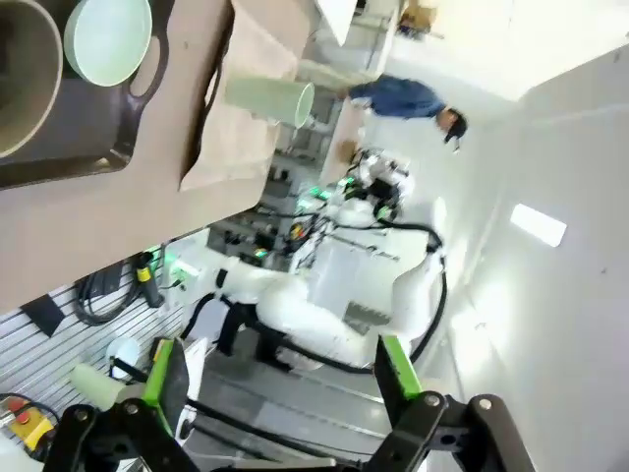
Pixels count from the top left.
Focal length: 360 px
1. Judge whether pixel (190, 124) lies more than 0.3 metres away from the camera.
Yes
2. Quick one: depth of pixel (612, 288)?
1.52 metres
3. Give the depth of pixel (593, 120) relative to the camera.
2.16 metres
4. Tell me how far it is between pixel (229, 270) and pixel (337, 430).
3.35 metres
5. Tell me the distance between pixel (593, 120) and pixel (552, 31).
1.53 metres
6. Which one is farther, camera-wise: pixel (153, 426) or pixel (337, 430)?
Pixel (337, 430)
